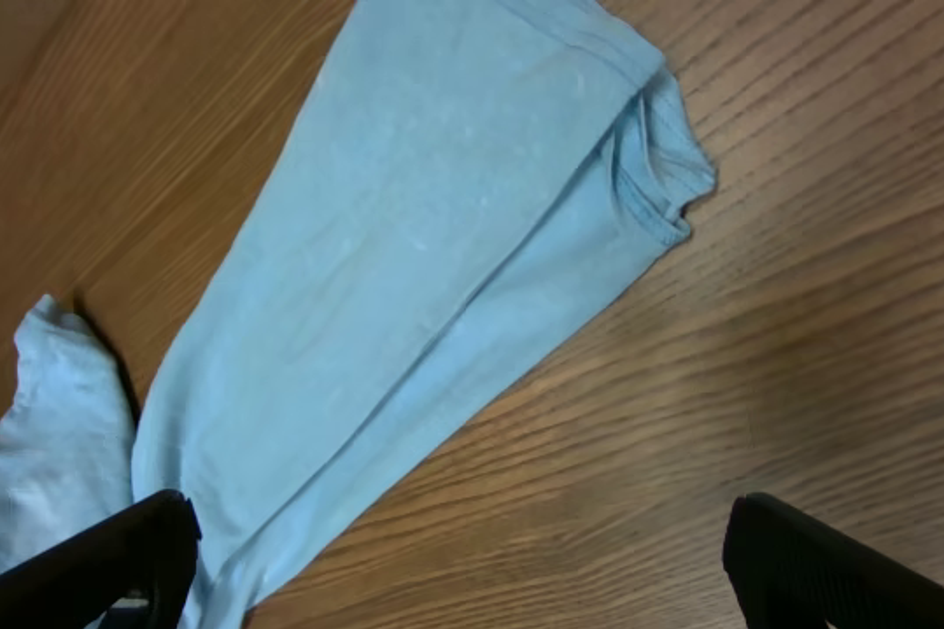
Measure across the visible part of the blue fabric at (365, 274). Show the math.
True size: about 18.2 cm
Edge pixels: (275, 170), (480, 407)
Size in pixels = sqrt((480 - 275)^2 + (407 - 170)^2) = 313 px
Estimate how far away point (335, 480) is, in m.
0.337
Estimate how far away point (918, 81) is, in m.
0.208
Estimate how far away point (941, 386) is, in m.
0.215
